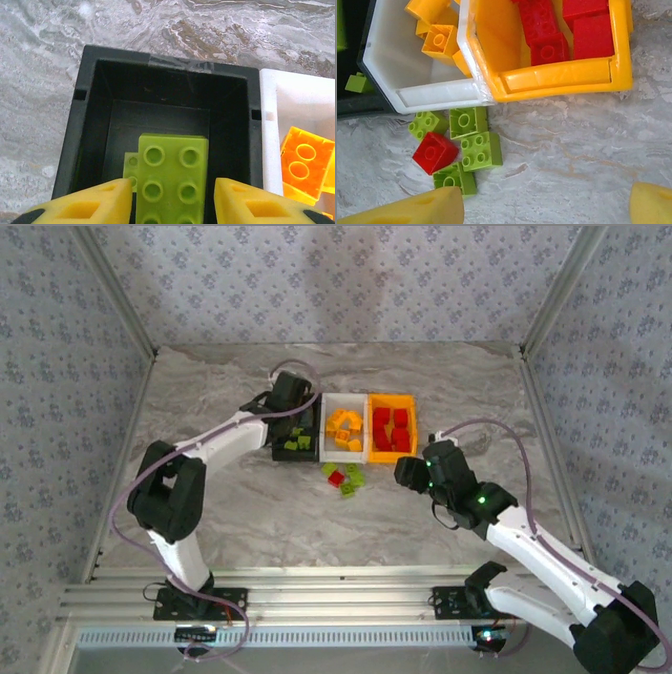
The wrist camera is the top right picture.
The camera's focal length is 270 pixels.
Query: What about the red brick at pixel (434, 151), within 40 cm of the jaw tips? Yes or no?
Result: Yes.
